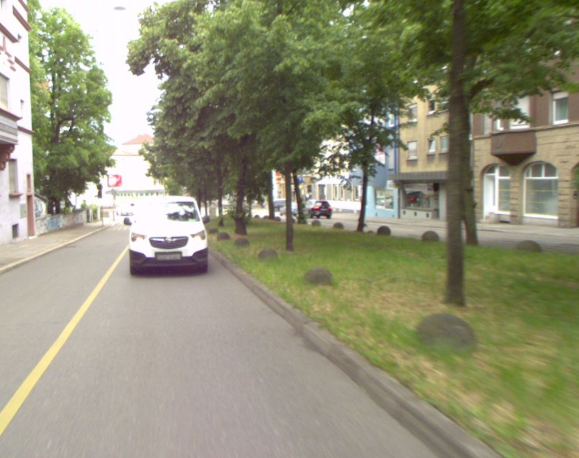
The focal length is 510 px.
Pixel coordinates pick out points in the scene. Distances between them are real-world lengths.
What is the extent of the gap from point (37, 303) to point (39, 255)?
30.3ft

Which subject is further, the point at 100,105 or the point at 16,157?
the point at 100,105

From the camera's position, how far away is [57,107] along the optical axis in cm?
3257

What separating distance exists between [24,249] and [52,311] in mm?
12912

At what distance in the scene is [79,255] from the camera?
16.9 metres

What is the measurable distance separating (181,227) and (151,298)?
3.49 m

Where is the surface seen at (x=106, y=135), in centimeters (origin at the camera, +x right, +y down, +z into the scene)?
(-1516, -725, 3700)

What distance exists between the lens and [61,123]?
113 ft

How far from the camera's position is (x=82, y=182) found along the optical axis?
36.8 meters

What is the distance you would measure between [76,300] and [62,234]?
21949mm

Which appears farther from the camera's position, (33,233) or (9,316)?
(33,233)

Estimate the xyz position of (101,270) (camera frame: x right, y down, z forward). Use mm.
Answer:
(-5263, 1114, 12527)

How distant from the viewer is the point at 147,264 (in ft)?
34.2

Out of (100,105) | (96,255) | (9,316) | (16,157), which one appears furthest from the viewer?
(100,105)

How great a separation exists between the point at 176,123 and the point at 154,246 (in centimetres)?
965

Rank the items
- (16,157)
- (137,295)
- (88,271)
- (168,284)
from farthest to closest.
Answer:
(16,157) > (88,271) > (168,284) > (137,295)

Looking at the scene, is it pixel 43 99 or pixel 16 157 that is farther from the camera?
pixel 43 99

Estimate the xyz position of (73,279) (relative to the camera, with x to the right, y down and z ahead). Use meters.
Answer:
(-5.39, 1.23, 11.10)

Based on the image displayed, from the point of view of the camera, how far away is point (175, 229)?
38.8ft

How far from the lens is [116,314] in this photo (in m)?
7.48

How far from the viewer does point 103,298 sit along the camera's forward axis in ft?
28.6

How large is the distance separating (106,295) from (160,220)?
4028 millimetres

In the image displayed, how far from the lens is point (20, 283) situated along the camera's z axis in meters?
10.7
